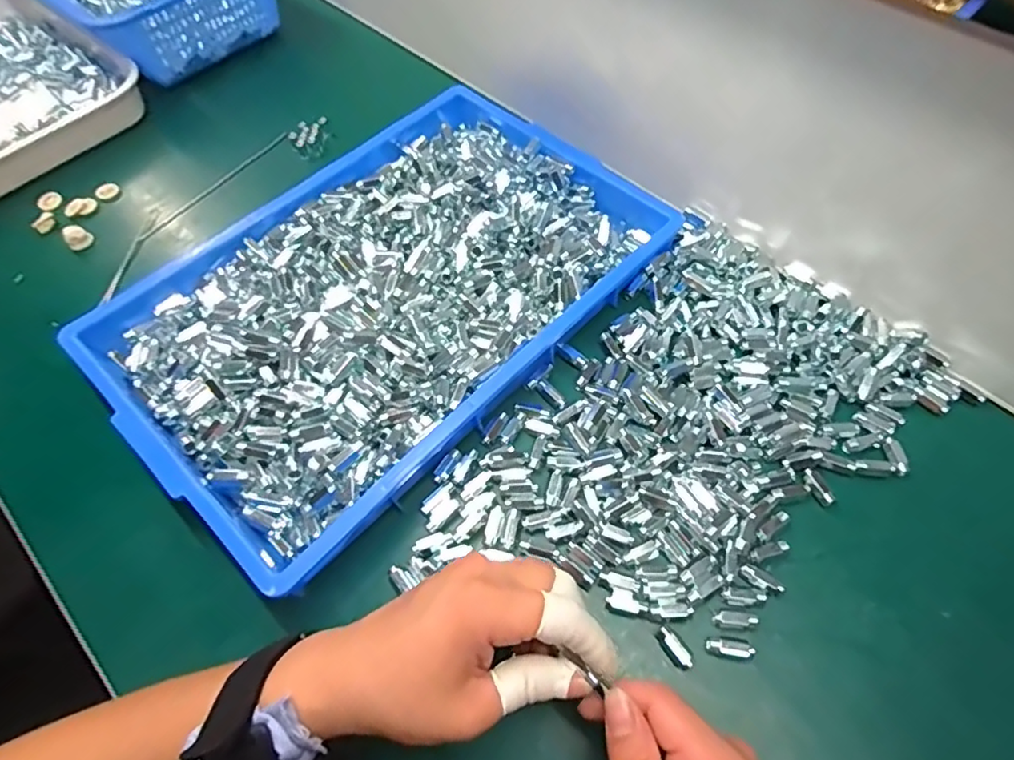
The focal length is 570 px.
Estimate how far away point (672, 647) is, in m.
0.355
